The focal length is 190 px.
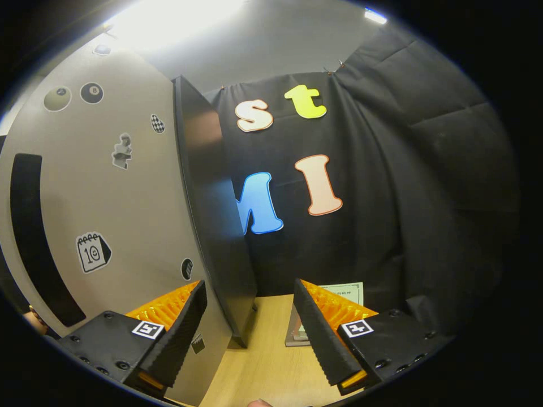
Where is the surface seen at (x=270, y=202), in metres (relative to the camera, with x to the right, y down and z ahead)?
(-0.006, -0.004, 0.837)

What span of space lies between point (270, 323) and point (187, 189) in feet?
1.969

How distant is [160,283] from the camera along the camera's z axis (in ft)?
0.636

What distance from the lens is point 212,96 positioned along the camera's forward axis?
0.906m

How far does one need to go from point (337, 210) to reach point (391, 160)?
1.217 ft

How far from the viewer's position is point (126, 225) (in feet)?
0.539

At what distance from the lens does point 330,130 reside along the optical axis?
2.742ft

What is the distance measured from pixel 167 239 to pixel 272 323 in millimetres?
558

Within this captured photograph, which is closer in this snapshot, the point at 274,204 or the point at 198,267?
the point at 198,267

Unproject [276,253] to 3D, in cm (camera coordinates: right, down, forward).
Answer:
(2.7, 26.9, 83.4)

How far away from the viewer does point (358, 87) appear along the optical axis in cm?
68.9

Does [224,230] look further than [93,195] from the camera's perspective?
Yes

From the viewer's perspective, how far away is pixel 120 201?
0.522ft

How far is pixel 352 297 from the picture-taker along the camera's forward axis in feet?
1.492

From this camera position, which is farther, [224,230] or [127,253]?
[224,230]

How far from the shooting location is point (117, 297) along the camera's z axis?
0.111 metres

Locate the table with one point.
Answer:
[271,367]

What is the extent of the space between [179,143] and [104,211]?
0.827 ft

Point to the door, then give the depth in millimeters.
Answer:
[220, 237], 427 millimeters
